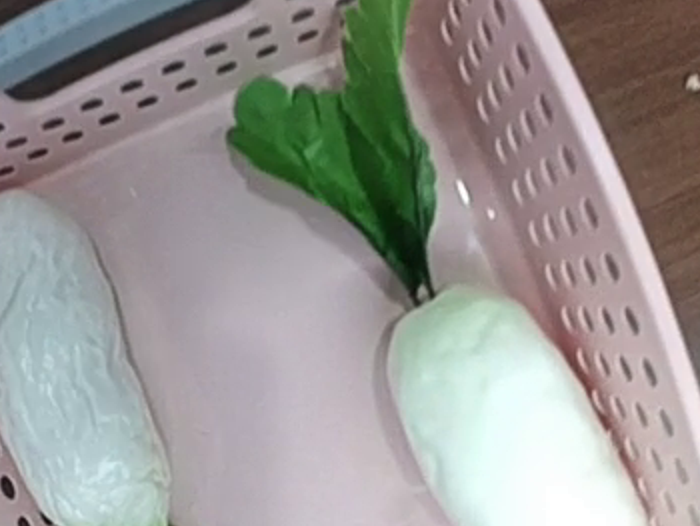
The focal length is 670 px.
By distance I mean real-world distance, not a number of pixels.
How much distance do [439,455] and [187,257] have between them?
0.368 feet

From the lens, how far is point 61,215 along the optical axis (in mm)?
210

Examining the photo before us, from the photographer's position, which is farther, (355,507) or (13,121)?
(355,507)

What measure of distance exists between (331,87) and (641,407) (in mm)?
150

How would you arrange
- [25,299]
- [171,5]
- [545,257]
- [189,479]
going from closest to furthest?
[171,5], [25,299], [545,257], [189,479]

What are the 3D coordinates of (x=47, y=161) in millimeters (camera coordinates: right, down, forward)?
(-110, -37, 226)

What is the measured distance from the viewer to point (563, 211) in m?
0.183

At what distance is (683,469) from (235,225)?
6.50 inches

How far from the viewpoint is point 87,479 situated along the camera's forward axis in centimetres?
18.6

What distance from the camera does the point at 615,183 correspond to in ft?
0.499

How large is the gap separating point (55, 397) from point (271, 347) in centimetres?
7.7

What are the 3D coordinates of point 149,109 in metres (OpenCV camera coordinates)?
(-0.070, -0.054, 0.224)

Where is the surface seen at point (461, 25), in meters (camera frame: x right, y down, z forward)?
(0.034, -0.074, 0.198)

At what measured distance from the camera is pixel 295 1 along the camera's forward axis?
7.52 inches

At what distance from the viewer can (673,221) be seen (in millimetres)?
234

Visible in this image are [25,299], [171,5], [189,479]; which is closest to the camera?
[171,5]

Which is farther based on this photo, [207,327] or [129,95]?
[207,327]

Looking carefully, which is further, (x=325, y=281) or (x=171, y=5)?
(x=325, y=281)

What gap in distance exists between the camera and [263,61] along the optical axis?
0.223 m

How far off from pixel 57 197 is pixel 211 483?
121 millimetres

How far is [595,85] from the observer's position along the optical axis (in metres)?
0.238

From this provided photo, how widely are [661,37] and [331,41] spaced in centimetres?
13.1

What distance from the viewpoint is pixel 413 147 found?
0.197 meters
